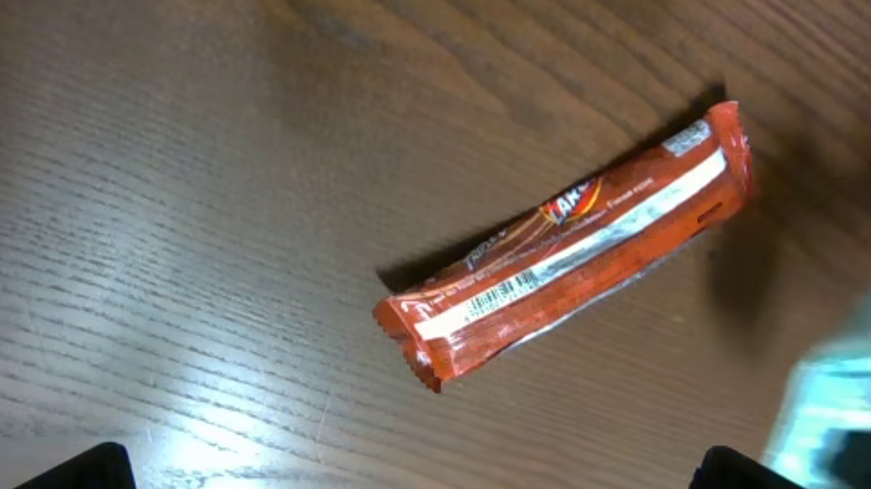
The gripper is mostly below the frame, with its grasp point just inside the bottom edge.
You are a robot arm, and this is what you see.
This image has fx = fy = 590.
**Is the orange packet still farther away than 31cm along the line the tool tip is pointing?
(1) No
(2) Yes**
1

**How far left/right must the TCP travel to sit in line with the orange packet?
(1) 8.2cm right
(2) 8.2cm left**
1

